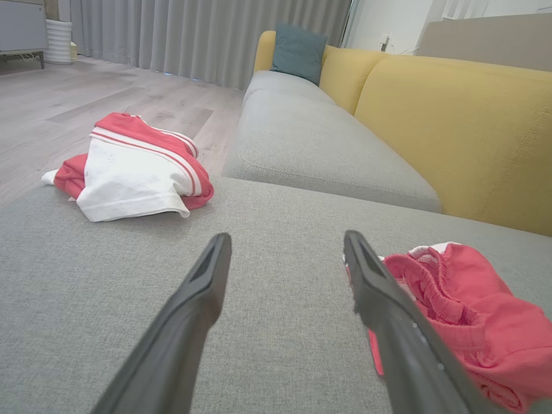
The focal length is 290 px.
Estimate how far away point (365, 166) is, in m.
0.733
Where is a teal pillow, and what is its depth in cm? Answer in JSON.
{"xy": [300, 44], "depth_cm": 251.1}
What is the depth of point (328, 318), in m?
0.251
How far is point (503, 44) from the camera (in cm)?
106.5
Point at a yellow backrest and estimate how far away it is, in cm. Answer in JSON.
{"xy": [510, 134], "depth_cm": 62.9}
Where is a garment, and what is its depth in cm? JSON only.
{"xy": [138, 176], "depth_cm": 30.1}
